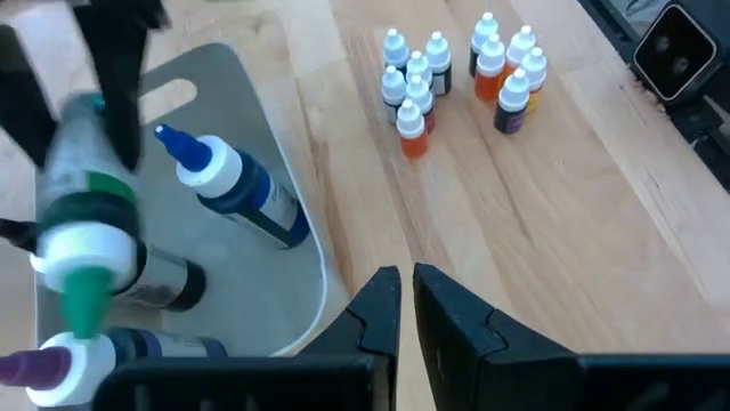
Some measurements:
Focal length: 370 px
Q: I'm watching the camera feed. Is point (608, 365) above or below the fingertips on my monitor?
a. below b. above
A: a.
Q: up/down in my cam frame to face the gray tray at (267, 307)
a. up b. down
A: b.
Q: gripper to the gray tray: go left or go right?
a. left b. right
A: a.
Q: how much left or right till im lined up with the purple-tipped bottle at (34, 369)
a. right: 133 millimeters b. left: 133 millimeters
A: b.
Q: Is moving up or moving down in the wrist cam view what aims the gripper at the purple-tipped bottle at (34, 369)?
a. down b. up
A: a.
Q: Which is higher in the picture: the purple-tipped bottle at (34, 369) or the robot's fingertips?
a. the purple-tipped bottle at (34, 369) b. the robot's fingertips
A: b.
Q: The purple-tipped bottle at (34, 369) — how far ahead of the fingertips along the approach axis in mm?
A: 10 millimeters
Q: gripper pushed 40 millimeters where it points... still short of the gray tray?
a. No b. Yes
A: b.
